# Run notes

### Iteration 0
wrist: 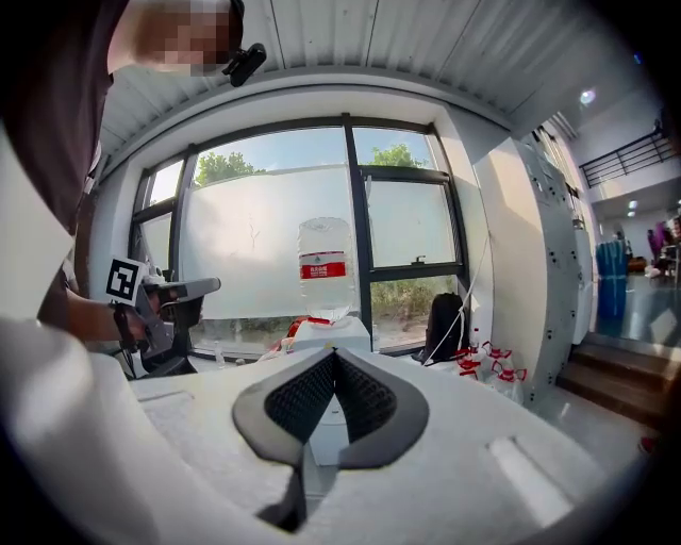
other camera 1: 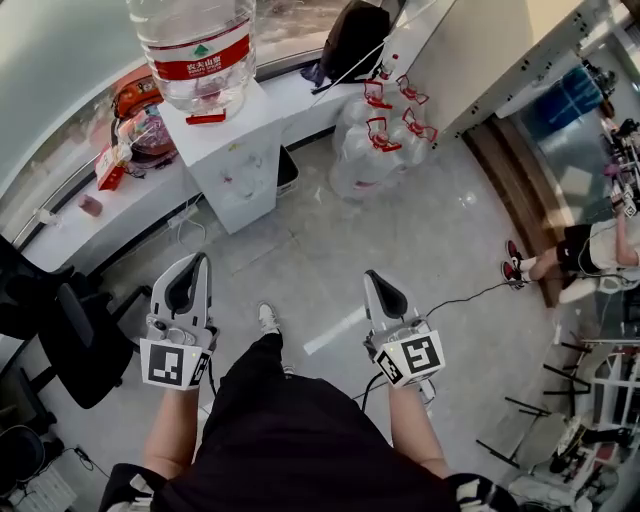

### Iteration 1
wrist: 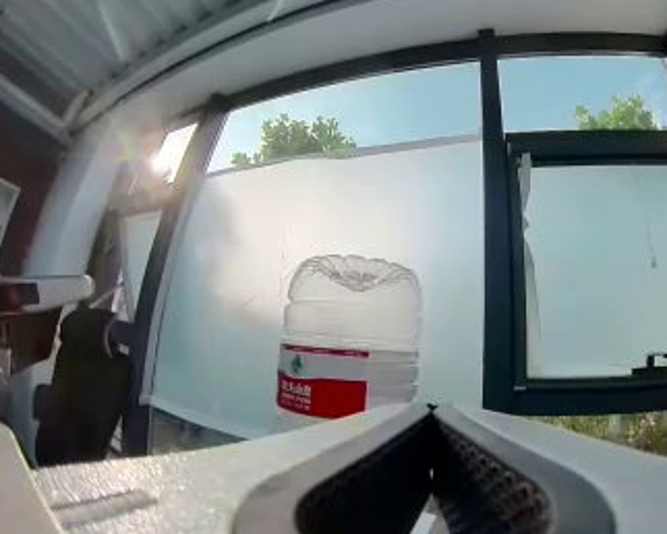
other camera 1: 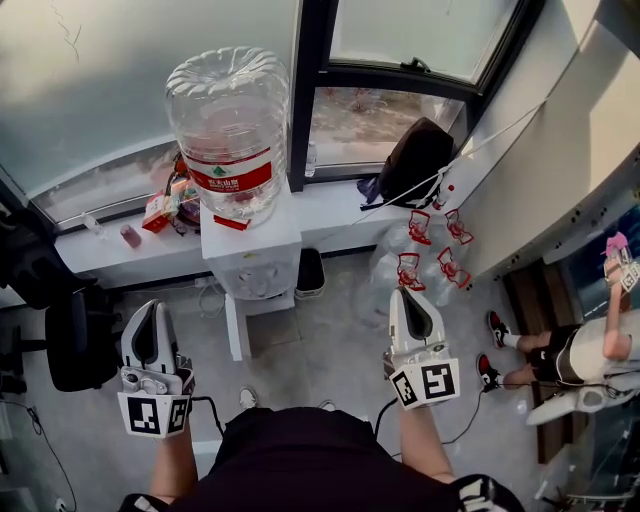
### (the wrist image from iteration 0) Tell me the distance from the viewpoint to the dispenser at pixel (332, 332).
Close to 61.3 cm.

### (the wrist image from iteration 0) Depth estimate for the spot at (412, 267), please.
The depth is 117.0 cm.

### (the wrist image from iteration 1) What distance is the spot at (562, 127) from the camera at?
89.4 cm, roughly.

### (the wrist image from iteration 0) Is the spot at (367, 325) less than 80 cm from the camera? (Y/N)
N

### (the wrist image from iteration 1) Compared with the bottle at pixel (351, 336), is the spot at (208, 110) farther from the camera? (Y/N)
Y

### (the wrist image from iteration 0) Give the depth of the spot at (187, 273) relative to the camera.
Roughly 117.2 cm.

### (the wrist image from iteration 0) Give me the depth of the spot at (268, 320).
Somewhere near 118.6 cm.

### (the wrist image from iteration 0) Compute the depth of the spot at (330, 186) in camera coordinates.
I'd estimate 121.7 cm.

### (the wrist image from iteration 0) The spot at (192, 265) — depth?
Around 117.5 cm.

